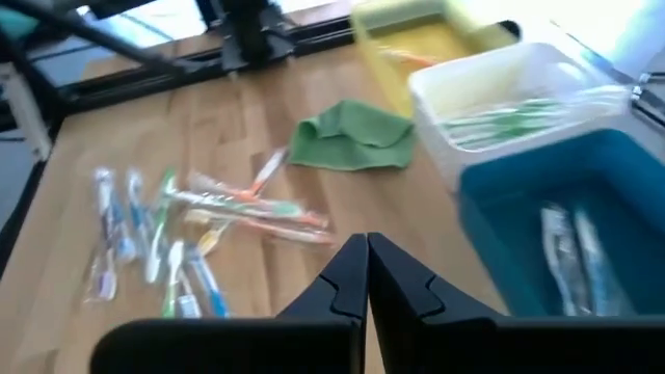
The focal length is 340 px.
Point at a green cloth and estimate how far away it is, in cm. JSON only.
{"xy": [356, 138], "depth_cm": 46.1}
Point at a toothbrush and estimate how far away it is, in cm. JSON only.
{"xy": [177, 254], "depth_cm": 37.3}
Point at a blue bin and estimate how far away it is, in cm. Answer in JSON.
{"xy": [592, 171], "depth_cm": 37.8}
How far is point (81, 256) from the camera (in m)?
0.41
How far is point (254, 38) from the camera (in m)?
0.58
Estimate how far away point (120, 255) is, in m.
0.39
